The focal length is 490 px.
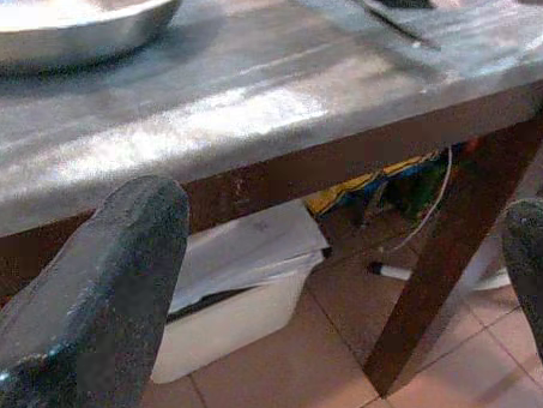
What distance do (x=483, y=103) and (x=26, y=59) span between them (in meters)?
0.244

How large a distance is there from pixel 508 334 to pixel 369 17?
2.949ft

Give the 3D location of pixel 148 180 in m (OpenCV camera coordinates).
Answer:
(-0.023, -0.005, 0.095)

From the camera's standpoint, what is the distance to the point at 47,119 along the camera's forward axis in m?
0.183

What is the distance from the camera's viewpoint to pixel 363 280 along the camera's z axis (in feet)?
3.376

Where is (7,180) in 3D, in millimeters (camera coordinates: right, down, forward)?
(-84, -8, 162)

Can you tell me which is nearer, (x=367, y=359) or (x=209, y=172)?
(x=209, y=172)

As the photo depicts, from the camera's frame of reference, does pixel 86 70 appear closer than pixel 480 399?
Yes

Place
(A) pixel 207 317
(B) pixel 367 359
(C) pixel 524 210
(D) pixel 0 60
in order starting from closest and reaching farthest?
(C) pixel 524 210, (D) pixel 0 60, (A) pixel 207 317, (B) pixel 367 359

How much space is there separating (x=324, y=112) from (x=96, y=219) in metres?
0.142

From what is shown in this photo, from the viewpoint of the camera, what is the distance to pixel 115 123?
186 millimetres

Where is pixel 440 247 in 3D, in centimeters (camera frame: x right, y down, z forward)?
(21.3, 5.5, 60.1)

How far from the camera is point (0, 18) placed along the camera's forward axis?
0.744 ft

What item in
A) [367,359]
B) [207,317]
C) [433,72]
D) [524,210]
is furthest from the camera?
[367,359]

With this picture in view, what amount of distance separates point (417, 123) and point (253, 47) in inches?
3.80

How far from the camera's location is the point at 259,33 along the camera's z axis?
24.7 cm

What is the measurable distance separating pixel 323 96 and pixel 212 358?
74.3cm

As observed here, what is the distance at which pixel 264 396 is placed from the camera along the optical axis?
85.4cm

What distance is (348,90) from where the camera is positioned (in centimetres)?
21.9

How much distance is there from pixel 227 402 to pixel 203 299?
24.5 centimetres

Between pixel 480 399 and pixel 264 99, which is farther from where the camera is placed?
pixel 480 399

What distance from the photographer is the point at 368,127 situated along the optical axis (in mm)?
222

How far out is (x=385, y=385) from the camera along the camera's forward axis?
2.777 feet
